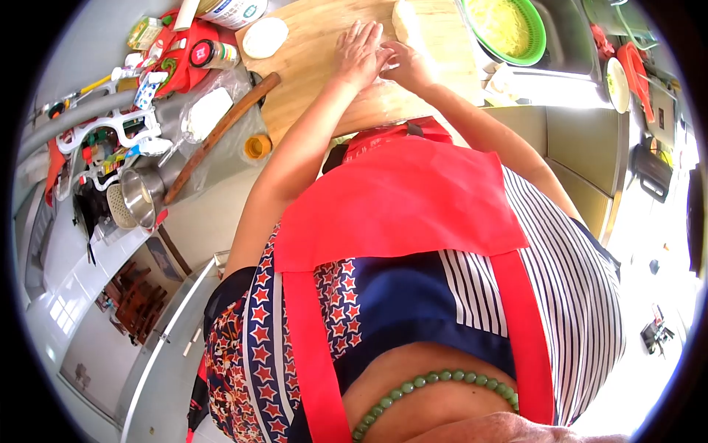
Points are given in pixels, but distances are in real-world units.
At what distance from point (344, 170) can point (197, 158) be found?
0.517m

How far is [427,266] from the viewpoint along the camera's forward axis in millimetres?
152

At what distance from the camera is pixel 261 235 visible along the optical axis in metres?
0.227

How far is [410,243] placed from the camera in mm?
154

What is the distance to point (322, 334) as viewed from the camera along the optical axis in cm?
12.9

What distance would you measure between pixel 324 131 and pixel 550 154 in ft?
5.304

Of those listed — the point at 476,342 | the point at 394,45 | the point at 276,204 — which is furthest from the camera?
the point at 394,45

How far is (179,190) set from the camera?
560mm

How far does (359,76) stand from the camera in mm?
324

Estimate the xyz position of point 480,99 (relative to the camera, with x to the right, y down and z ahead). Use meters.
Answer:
(0.270, -0.273, 0.404)

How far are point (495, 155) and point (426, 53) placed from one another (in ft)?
0.954

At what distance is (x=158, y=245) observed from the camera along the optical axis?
195.7cm

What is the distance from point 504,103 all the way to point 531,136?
1144 millimetres

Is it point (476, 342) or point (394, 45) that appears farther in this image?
point (394, 45)

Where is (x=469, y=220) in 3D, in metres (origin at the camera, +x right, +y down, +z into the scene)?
(0.083, 0.000, 0.159)

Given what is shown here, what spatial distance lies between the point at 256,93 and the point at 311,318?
461 millimetres

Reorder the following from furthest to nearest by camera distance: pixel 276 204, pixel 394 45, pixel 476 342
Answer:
pixel 394 45 → pixel 276 204 → pixel 476 342

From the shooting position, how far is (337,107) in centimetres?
32.6

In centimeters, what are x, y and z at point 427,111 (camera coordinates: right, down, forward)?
(15.0, -24.2, 44.7)

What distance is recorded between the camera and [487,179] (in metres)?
0.183

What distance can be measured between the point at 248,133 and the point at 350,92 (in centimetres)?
29.7

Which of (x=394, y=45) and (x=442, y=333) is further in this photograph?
(x=394, y=45)
